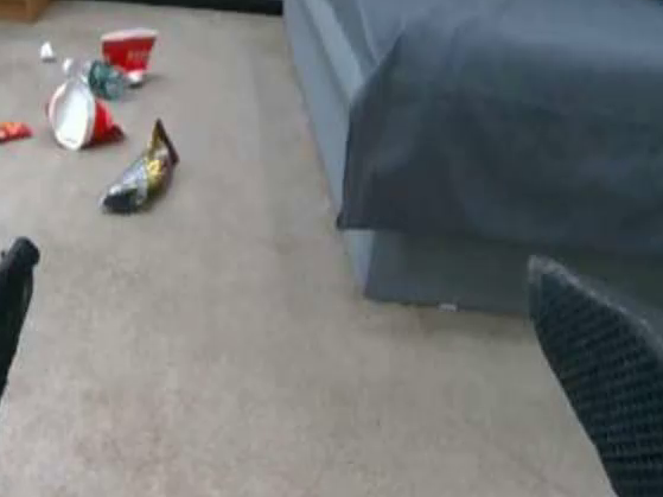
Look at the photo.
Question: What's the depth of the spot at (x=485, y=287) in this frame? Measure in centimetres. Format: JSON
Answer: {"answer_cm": 79.8}

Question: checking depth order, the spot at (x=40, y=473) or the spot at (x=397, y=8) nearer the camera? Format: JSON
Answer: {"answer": "spot at (x=40, y=473)"}

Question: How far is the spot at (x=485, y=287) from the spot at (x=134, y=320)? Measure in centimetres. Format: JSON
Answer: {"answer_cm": 45.8}

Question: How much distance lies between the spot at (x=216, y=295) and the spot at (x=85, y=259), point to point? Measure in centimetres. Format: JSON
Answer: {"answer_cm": 19.6}

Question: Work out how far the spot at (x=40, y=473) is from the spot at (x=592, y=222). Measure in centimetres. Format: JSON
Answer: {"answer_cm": 64.8}

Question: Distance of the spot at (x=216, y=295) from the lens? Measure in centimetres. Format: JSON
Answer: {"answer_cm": 75.9}

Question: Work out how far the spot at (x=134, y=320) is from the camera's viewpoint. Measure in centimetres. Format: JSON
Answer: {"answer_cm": 69.1}

